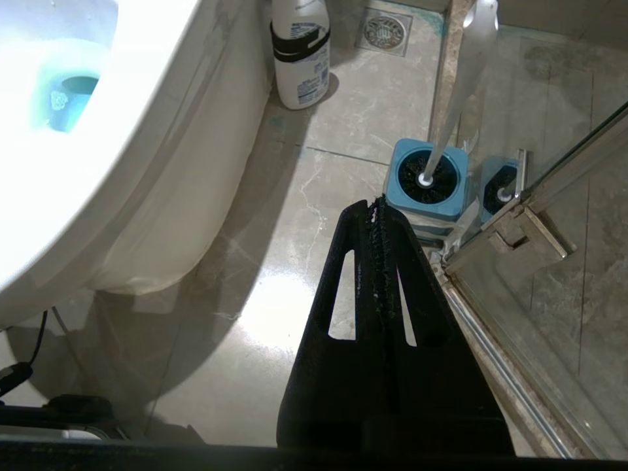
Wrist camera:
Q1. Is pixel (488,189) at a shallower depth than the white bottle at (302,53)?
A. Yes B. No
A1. A

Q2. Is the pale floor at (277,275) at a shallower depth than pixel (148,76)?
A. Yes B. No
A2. B

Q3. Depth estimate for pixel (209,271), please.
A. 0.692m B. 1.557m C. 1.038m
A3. A

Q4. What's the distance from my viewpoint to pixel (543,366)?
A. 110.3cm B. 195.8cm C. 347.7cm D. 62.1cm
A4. D

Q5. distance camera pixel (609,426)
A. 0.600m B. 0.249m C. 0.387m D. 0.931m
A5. A

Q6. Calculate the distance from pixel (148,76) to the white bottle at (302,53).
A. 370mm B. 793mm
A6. A

